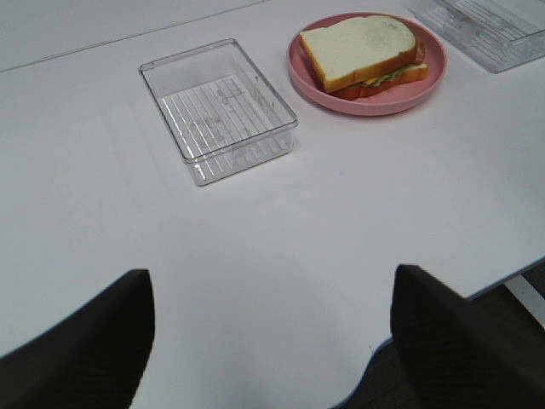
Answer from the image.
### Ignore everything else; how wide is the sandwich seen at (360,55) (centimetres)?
Something like 13.6 cm.

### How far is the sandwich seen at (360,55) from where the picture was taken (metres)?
The sandwich seen at (360,55) sits about 0.528 m away.

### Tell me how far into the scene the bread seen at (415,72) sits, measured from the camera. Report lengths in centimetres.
55.2 cm from the camera.

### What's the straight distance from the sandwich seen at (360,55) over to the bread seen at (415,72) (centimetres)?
approx 8.1 cm

